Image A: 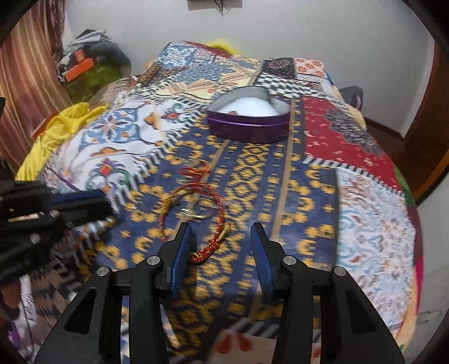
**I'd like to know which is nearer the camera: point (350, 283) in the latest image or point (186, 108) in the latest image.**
point (350, 283) in the latest image

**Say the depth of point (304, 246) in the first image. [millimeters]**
109 mm

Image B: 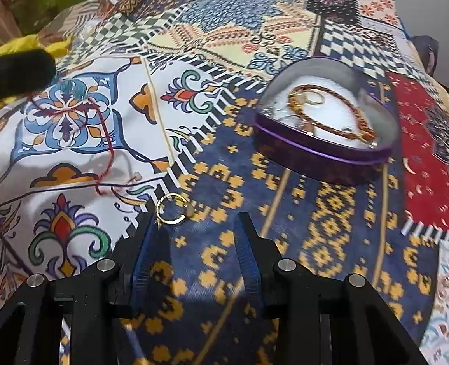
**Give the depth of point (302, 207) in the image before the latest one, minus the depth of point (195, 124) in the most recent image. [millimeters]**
-49 mm

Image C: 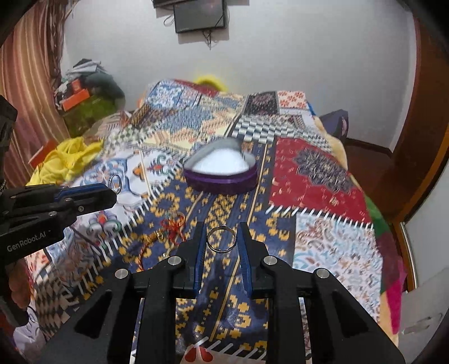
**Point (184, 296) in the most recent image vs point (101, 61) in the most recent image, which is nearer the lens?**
point (184, 296) in the most recent image

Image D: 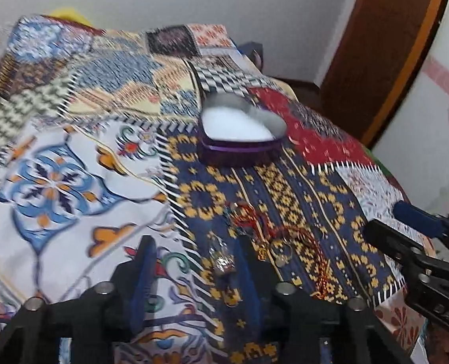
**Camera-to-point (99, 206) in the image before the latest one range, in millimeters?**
126 mm

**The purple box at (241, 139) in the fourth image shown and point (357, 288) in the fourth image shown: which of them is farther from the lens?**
the purple box at (241, 139) in the fourth image shown

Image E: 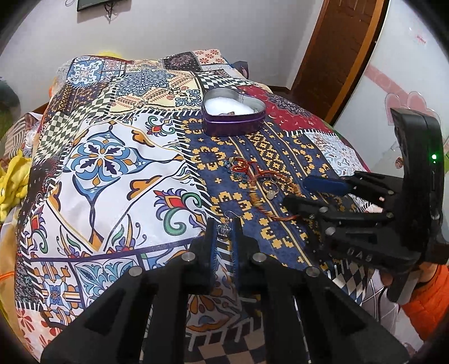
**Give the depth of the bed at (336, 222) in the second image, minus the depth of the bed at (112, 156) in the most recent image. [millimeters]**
-21 mm

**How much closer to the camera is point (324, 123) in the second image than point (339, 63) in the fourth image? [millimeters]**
1642 mm

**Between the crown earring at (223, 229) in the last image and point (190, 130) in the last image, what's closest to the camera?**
the crown earring at (223, 229) in the last image

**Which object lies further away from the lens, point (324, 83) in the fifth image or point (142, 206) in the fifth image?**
point (324, 83) in the fifth image

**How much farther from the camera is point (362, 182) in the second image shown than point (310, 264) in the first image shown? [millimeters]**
43 mm

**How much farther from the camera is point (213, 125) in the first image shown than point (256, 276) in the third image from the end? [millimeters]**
124 mm

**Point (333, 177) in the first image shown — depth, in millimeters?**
140 mm

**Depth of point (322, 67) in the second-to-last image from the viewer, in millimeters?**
1982 mm

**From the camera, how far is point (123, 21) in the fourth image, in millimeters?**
1076 mm

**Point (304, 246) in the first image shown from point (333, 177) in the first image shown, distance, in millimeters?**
76 mm

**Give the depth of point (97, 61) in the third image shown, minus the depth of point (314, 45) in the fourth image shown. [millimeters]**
-737 mm

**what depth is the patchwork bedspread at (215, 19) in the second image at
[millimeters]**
237 mm

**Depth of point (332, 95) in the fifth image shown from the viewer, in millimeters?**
1413 mm

